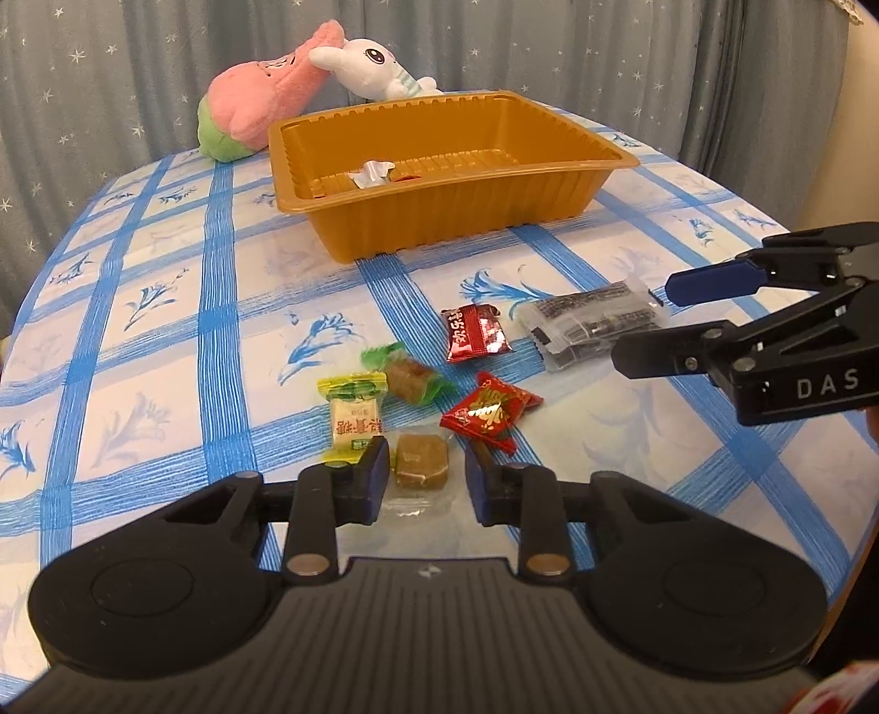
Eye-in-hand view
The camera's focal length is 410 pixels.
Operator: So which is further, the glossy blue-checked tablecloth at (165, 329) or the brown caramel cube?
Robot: The glossy blue-checked tablecloth.
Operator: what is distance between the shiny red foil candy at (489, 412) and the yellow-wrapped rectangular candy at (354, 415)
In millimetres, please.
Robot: Roughly 57 millimeters.
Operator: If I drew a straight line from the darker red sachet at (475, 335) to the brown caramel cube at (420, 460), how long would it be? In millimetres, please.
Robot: Roughly 75 millimeters.
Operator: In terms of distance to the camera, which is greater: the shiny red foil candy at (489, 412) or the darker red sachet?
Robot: The darker red sachet.
